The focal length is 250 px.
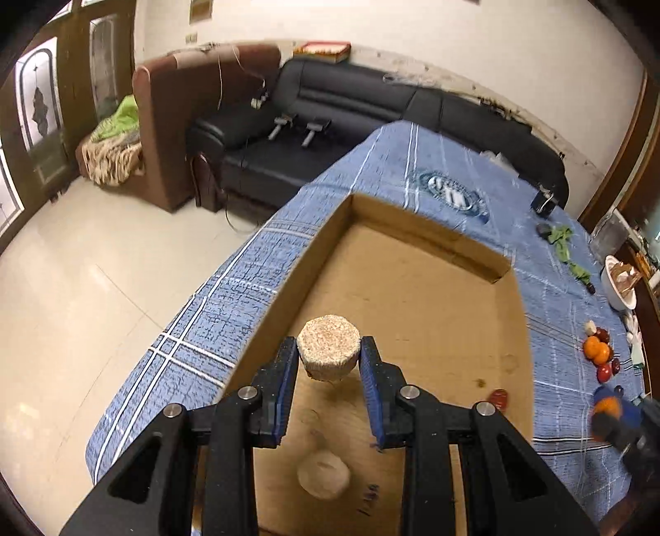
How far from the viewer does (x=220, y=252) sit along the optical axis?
46.77 inches

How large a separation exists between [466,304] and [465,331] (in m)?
0.033

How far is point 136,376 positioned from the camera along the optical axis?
137 mm

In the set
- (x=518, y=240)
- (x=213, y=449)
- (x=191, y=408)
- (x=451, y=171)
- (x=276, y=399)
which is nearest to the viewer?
(x=213, y=449)

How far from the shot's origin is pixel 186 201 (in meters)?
1.373

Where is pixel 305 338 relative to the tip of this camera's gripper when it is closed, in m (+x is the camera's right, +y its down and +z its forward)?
(-0.010, -0.006, -0.014)

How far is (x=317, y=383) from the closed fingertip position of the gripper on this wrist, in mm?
48

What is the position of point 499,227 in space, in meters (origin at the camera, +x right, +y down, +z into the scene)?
(0.286, -0.084, 0.349)

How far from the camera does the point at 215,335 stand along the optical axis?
0.167m

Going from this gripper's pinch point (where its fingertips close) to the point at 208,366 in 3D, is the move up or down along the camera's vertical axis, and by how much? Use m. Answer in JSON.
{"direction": "down", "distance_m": 0.026}

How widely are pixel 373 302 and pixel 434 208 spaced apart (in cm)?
18.1

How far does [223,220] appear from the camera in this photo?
1.324 metres

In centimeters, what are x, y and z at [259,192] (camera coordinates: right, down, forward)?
(-31.3, -38.4, 107.2)

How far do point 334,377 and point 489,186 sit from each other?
539mm

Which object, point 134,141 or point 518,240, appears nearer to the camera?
point 518,240

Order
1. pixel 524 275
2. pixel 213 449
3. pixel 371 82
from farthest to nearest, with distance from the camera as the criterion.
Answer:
pixel 371 82 > pixel 524 275 > pixel 213 449

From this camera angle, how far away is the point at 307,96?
1173 mm

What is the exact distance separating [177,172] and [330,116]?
0.893 m

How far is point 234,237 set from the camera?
126.2 cm

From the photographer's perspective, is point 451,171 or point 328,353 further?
point 451,171

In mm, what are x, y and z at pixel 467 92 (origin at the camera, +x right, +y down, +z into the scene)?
(797, -1064, 1001)

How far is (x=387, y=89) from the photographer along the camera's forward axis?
1.024m

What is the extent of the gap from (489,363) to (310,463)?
181mm

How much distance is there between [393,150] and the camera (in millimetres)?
435

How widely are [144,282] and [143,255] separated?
0.193 metres

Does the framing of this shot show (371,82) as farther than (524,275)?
Yes

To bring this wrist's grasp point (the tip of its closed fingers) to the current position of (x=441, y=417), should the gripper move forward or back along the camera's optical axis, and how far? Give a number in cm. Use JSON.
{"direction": "back", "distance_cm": 6.8}
